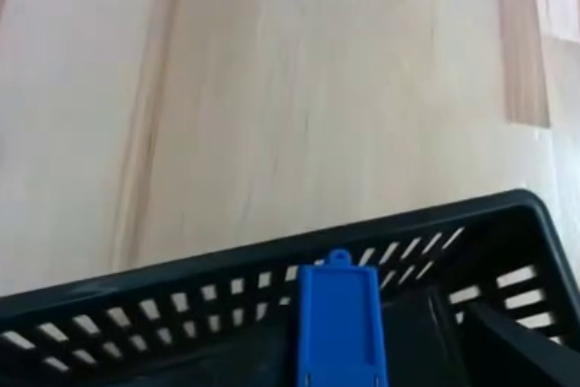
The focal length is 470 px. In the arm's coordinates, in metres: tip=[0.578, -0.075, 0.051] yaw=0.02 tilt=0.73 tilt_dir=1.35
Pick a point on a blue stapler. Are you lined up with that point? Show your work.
Blue stapler: at (339, 353)
Going straight down, the gripper lands at: (344, 360)
Offset right in the image ≈ -0.015 m
Offset up in the image ≈ -0.008 m
Image right, in the arm's axes = (cos(yaw), sin(yaw)) = (cos(0.02), sin(0.02)) = (1.000, 0.020)
Image up, in the arm's axes = (-sin(yaw), cos(yaw)) = (-0.020, 1.000)
Move = offset right × image right + offset up × image up = -0.015 × (1.000, 0.020) + (-0.008) × (-0.020, 1.000) = (-0.015, -0.008) m
Target = tip + move = (0.578, -0.075) + (-0.015, -0.008) = (0.563, -0.083) m
Length of the move = √((-0.015)² + (-0.008)²) = 0.017 m
Lined up (within 0.02 m)? 0.017 < 0.02, so yes
